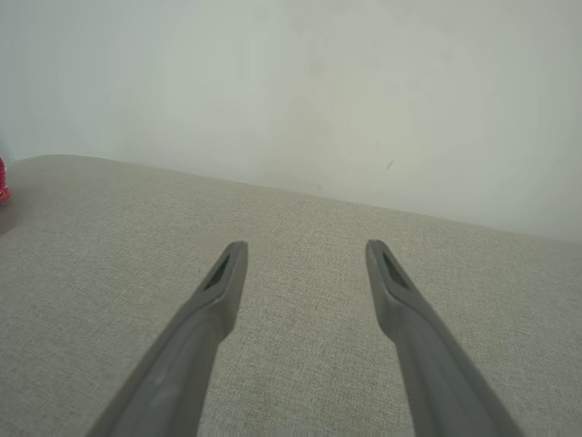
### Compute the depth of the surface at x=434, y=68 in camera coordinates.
around 15.2 inches

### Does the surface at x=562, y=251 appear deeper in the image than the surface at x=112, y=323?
yes

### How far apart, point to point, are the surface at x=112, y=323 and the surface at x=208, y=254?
around 3.5 inches

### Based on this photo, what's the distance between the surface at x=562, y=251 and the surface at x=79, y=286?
around 18.4 inches

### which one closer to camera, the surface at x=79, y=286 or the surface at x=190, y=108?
the surface at x=79, y=286

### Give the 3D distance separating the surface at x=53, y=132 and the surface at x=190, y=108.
around 16.6 inches

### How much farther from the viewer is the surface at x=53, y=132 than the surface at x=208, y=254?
around 18.1 inches

